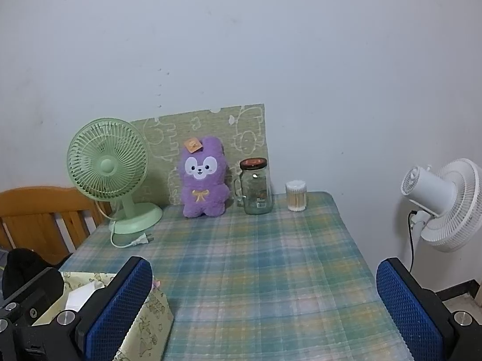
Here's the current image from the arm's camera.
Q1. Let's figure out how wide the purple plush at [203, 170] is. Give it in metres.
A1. I'd put it at 0.120 metres.

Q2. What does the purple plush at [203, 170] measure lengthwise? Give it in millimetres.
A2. It's 186 millimetres long.

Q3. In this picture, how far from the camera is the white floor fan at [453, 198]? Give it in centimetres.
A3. The depth is 62.9 centimetres.

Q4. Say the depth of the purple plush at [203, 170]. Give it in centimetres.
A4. About 71.7 centimetres.

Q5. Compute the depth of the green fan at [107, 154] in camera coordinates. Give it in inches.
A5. Roughly 22.4 inches from the viewpoint.

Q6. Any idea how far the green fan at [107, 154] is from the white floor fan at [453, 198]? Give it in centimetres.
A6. Around 91.2 centimetres, point to point.

